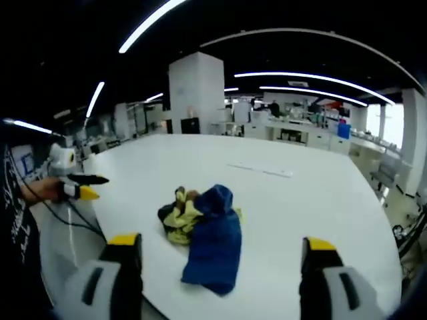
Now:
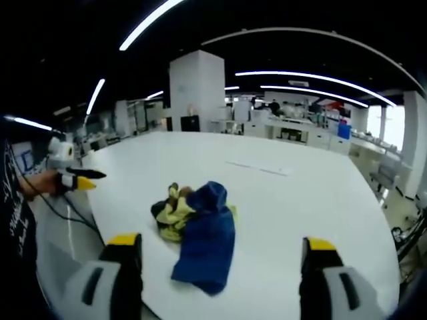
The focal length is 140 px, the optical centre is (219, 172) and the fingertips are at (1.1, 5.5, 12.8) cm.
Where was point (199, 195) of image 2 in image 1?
[206, 198]
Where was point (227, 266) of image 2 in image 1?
[235, 268]
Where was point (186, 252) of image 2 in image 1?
[194, 254]
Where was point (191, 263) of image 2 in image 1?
[200, 265]
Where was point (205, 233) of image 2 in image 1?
[213, 235]
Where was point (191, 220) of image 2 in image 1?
[199, 223]
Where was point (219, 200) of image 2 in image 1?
[226, 203]
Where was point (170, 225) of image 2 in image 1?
[178, 228]
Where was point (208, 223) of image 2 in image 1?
[215, 225]
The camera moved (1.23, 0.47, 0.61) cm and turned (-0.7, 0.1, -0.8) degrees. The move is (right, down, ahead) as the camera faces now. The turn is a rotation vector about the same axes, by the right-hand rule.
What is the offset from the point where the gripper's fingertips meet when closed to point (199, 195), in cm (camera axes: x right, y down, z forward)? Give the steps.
Match in image 1: (206, 198)
Lens distortion: small
With the camera's turn undone = (206, 198) rotated by (0.7, -0.1, 0.8) degrees = (205, 196)
Disparity in x = 205 − 199 = 6 px, too small to triangulate
Estimated depth ≈ 28.7 cm
Right of the camera ≈ -4.3 cm
Down from the camera ≈ 4.8 cm
Offset = (right, down, depth) − fingertips = (-4.3, 4.8, 28.7) − (1.1, 5.5, 12.8) = (-5.4, -0.7, 15.9) cm
Would closing now pinch that exact spot? no
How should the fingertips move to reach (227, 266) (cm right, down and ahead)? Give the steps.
Match in image 1: (235, 268)
Lens distortion: too large to triangulate
Estimated depth ≈ 20.3 cm
Right of the camera ≈ 1.3 cm
Down from the camera ≈ 16.3 cm
Offset = (right, down, depth) − fingertips = (1.3, 16.3, 20.3) − (1.1, 5.5, 12.8) = (0.2, 10.8, 7.5) cm
Would closing now pinch that exact spot? no
